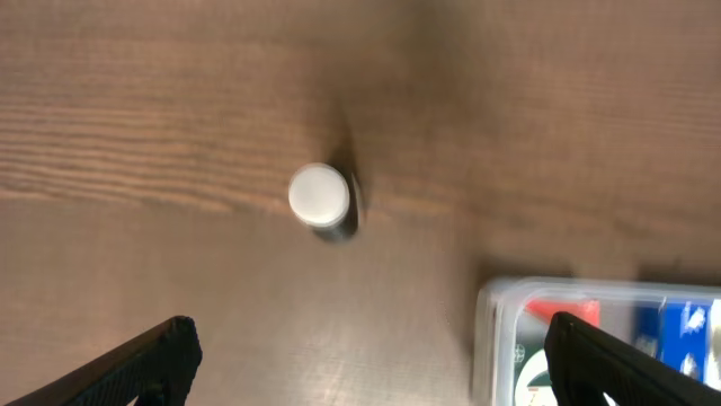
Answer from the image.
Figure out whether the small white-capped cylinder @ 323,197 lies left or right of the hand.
left
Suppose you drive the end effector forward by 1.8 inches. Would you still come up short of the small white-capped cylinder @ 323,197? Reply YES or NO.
YES
